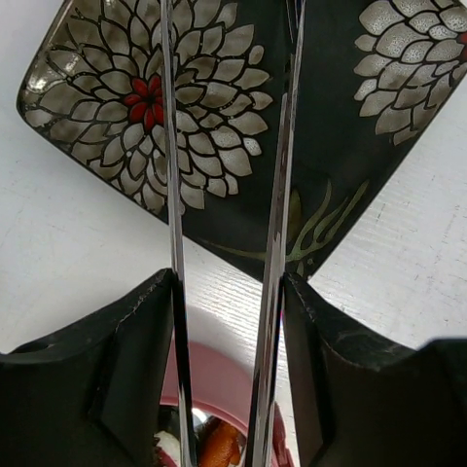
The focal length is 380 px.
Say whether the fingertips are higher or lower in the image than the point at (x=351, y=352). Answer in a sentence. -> The fingertips are higher in the image.
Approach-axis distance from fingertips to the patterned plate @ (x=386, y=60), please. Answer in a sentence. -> The forward distance from the fingertips along the approach axis to the patterned plate @ (x=386, y=60) is 0.138 meters.
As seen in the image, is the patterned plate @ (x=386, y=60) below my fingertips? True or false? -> False.
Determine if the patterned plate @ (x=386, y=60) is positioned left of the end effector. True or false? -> false
